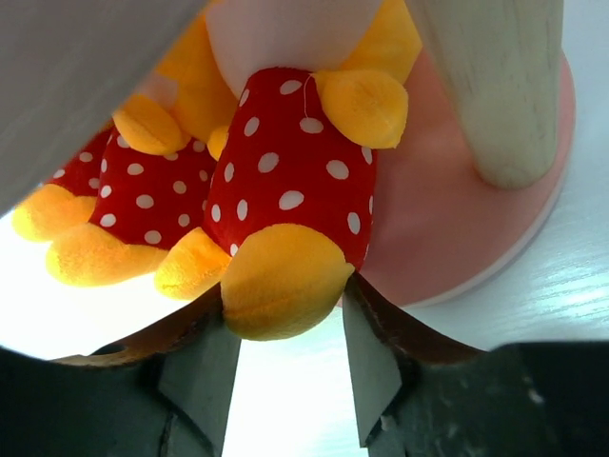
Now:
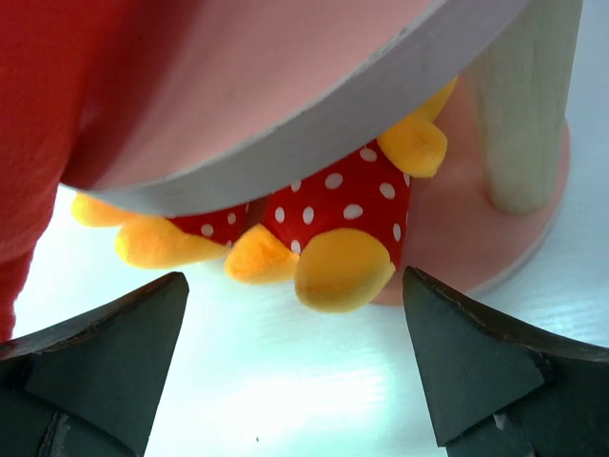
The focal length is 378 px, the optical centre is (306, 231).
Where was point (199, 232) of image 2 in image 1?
[143, 241]
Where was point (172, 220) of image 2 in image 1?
[109, 229]
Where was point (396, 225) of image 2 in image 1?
[352, 213]
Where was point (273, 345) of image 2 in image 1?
[249, 357]
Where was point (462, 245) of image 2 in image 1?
[448, 230]
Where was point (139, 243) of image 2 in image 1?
[71, 260]
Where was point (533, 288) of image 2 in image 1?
[539, 275]
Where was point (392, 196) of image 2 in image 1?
[345, 177]
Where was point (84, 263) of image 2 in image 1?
hidden
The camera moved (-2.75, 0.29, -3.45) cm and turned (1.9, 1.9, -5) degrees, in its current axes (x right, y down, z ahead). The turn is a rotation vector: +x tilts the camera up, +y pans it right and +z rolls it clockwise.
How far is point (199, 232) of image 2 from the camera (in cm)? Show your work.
Match in image 1: (143, 241)
Lens distortion: small
Corrected for the turn = (143, 241) rotated by (-1.9, -1.9, 5) degrees = (127, 239)
Disparity in x = 127 - 199 = -72 px
Pixels from centre = 127 - 306 = -179 px
Depth = (focal length × move right - pixels from centre × move ahead) / disparity = (378 × (-2.75) - (-179) × (-3.45)) / (-72) = (-1039.5 - 617.55) / (-72) = -1657.05 / (-72) = 23.0 cm
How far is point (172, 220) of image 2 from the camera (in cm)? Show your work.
Match in image 1: (109, 229)
Lens distortion: small
Corrected for the turn = (109, 229) rotated by (-1.9, -1.9, 5) degrees = (93, 224)
Disparity in x = 93 - 172 = -79 px
Pixels from centre = 93 - 306 = -213 px
Depth = (focal length × move right - pixels from centre × move ahead) / disparity = (378 × (-2.75) - (-213) × (-3.45)) / (-79) = (-1039.5 - 734.85) / (-79) = -1774.35 / (-79) = 22.5 cm
